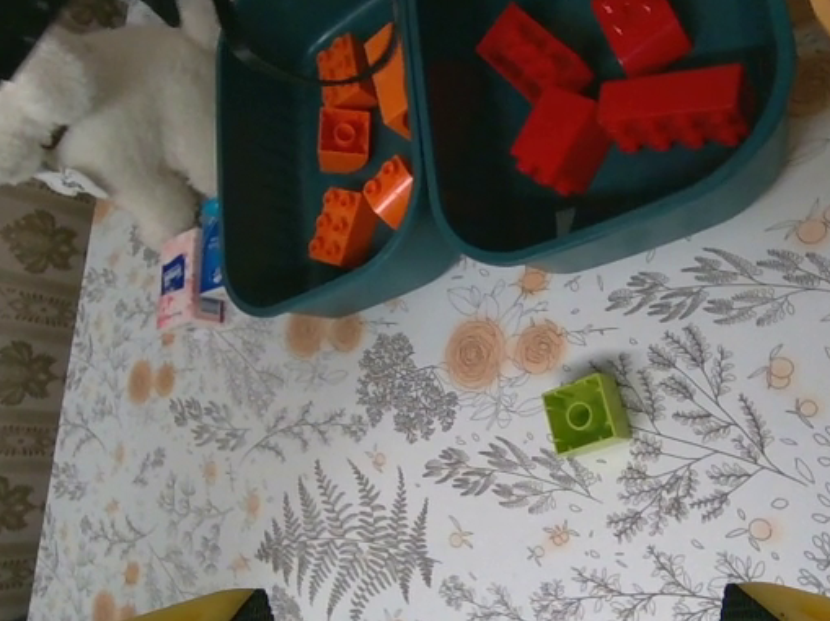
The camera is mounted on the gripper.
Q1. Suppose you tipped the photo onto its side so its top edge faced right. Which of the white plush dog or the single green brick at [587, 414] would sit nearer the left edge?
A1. The single green brick

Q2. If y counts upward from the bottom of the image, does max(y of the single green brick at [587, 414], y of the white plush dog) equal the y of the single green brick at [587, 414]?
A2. No

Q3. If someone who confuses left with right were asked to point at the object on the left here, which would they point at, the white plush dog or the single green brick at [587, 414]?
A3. The single green brick

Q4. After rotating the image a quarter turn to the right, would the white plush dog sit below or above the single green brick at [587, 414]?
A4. Above

